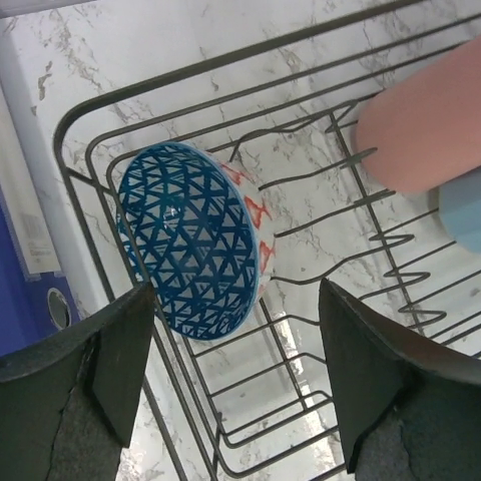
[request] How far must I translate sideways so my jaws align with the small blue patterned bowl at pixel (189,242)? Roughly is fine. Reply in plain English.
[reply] Probably 0.03 m left.
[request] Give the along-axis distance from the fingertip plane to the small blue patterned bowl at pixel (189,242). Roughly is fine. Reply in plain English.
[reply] Close to 0.10 m.
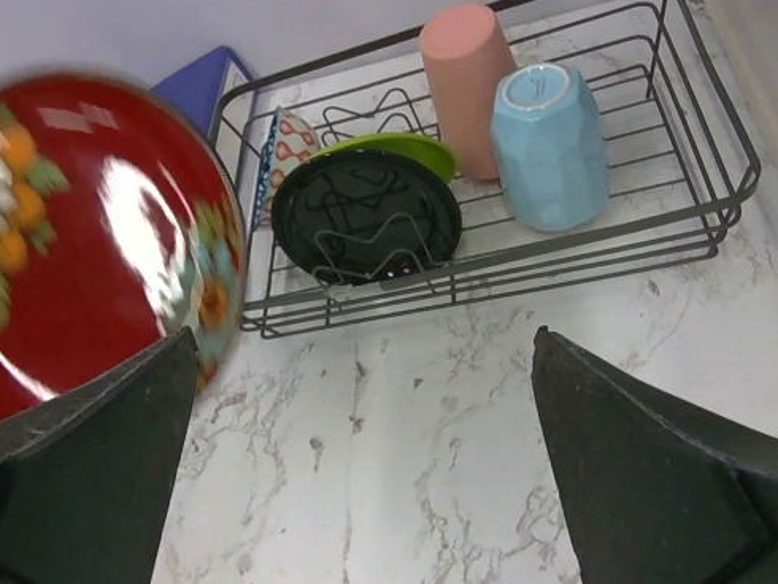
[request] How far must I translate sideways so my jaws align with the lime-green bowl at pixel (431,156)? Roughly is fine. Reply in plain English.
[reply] Probably 0.05 m right.
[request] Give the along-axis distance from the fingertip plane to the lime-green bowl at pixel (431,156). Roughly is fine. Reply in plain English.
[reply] Close to 0.30 m.
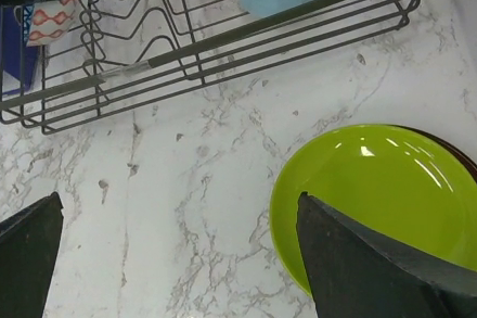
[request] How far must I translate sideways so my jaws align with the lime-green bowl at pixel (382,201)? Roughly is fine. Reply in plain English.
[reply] Probably 0.16 m right.
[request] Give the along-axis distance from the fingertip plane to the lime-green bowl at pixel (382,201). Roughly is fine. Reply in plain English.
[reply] Close to 0.10 m.
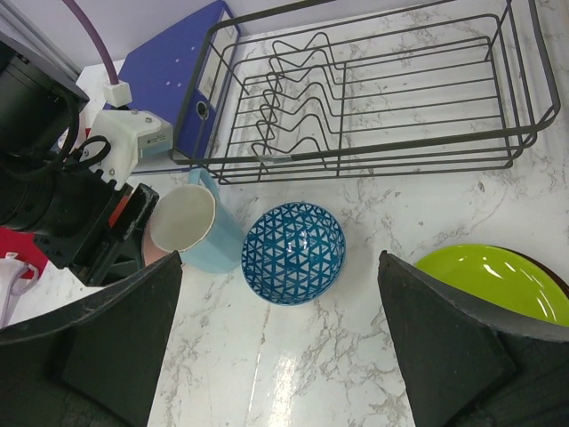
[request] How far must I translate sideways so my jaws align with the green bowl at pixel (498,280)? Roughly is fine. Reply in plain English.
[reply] Probably 0.21 m right.
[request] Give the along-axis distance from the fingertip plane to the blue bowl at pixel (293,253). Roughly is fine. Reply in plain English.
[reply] Close to 0.16 m.
